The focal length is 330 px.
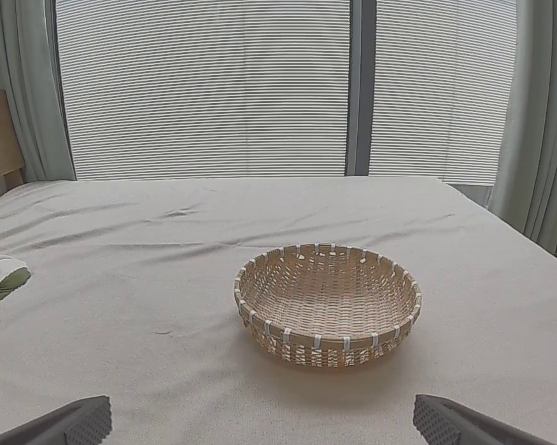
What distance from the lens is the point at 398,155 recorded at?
55.73 inches

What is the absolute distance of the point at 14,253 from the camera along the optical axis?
2.353 feet

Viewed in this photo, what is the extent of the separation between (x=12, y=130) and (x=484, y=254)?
190.5 cm

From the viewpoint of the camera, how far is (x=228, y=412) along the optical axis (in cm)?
35.1

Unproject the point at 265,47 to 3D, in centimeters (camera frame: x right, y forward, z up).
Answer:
(-4.9, 135.0, 76.4)

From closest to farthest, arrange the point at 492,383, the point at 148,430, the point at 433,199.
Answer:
the point at 148,430
the point at 492,383
the point at 433,199

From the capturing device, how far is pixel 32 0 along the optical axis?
41.06 inches

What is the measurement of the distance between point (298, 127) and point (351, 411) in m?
1.302

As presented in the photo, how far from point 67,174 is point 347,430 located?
5.217 feet

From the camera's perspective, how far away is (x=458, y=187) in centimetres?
146.5

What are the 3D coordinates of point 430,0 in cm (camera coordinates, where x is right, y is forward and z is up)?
(64.1, 117.6, 92.8)

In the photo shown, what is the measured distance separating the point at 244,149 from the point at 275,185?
1.124 feet

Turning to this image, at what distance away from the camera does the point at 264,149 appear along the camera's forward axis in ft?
4.923

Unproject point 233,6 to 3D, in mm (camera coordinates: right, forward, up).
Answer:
(-182, 1278, 935)

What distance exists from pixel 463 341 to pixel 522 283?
0.898 feet

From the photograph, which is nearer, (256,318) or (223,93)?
(256,318)

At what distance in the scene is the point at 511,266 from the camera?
657mm

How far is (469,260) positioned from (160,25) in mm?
1470

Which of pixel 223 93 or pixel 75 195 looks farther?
pixel 223 93

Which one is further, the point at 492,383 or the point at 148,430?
the point at 492,383

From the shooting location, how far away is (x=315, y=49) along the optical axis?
136.3cm

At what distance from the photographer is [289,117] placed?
1.461 m

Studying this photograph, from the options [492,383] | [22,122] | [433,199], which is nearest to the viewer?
[492,383]
